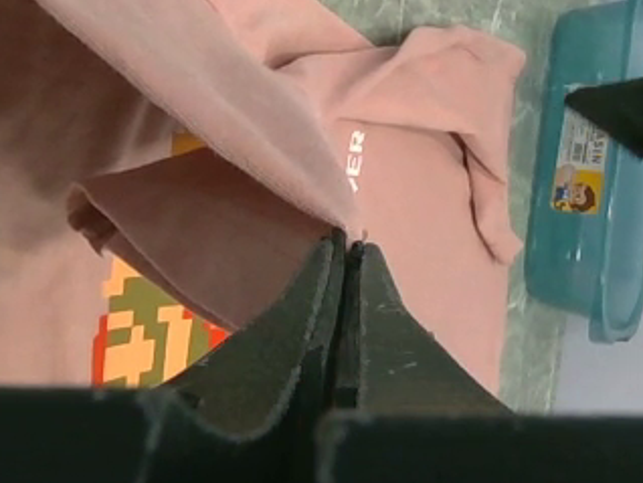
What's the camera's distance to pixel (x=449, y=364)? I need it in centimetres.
9 centimetres
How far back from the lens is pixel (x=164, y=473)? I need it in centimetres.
4 centimetres
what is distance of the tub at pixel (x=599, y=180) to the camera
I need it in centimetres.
72 centimetres
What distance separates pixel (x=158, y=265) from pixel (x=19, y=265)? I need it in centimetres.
10 centimetres
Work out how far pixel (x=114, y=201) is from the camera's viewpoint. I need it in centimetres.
21 centimetres
